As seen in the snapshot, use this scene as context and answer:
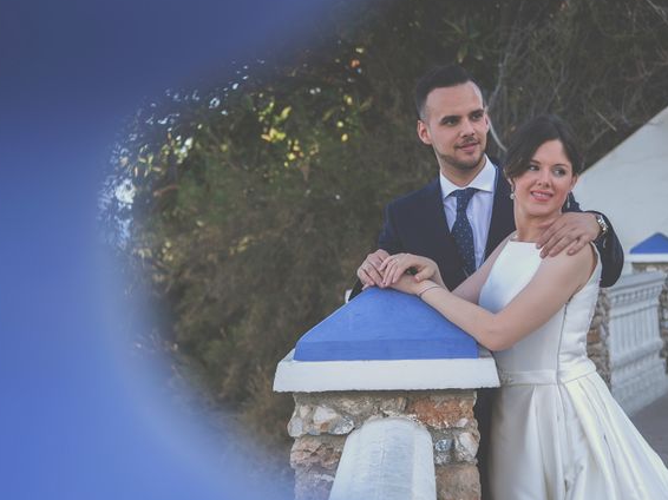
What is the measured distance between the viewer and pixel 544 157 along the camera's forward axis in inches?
101

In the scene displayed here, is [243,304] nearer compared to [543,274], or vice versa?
[543,274]

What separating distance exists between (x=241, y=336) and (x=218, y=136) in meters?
2.47

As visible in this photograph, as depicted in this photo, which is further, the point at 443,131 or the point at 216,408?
the point at 216,408

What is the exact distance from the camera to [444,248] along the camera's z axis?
303cm

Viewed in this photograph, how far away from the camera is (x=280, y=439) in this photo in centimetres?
1062

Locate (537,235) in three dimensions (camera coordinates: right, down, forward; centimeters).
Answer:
(56, -4, 261)

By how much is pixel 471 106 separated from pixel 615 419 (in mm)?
1072

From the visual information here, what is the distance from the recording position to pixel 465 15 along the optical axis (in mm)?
10355

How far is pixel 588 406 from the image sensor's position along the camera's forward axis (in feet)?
8.28

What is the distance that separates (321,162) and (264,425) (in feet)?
9.98

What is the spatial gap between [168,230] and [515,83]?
4.69m

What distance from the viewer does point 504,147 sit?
9.76 meters

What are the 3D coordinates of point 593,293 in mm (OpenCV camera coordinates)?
(694, 115, 2558)

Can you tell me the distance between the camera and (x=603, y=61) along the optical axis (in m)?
10.9

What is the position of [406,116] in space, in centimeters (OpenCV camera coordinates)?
(81, -150, 1068)

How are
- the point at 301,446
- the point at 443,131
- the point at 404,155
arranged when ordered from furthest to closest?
the point at 404,155, the point at 443,131, the point at 301,446

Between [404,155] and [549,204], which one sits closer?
[549,204]

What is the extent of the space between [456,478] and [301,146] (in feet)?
30.6

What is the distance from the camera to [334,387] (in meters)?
2.25

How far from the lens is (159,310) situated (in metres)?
12.5

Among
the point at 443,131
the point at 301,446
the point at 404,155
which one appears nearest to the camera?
the point at 301,446

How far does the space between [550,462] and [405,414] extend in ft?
1.58
